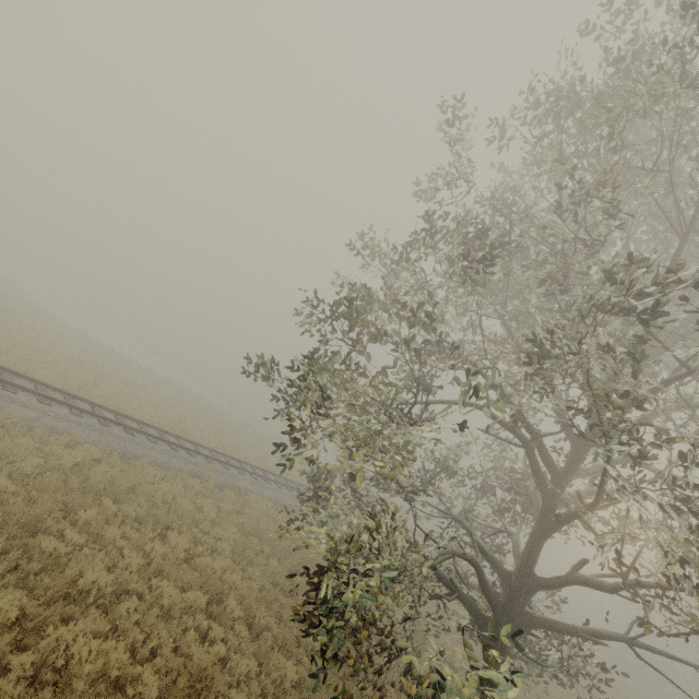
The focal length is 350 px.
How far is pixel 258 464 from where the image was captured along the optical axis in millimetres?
27125

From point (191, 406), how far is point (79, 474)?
24763 millimetres

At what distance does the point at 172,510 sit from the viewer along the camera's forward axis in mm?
11141

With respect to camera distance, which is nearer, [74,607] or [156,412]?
[74,607]

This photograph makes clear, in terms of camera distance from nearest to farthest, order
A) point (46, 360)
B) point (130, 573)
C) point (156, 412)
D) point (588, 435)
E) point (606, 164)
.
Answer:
point (606, 164) < point (130, 573) < point (588, 435) < point (46, 360) < point (156, 412)

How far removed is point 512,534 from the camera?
987 cm

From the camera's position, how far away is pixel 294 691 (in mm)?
7184

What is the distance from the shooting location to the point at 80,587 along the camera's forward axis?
20.6ft

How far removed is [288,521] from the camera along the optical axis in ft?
35.8

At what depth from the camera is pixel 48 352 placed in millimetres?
20391

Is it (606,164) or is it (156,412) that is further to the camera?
(156,412)

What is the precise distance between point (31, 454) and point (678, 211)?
1663cm

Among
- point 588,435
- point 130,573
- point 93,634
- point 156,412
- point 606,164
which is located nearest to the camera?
point 93,634

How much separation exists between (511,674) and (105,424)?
15.3 m

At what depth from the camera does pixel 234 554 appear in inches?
440

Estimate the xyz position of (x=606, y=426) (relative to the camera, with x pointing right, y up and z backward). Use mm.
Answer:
(6158, -1843, -8367)

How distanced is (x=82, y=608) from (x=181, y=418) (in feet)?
66.7

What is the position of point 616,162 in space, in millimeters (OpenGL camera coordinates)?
(4331, 3038, -5668)

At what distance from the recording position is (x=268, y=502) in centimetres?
1762

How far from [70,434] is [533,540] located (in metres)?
14.7

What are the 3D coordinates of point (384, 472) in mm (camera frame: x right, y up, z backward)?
(528, -1829, -5203)

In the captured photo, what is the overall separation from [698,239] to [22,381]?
2185cm

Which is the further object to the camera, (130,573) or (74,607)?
(130,573)
